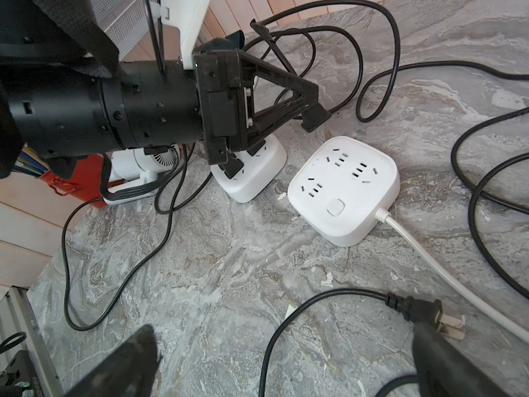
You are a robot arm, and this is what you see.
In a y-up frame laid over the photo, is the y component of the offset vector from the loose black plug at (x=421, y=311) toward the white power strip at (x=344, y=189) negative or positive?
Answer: positive
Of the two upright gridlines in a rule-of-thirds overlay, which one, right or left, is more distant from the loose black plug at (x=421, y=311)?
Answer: left
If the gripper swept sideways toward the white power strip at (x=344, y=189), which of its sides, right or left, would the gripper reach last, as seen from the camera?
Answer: right
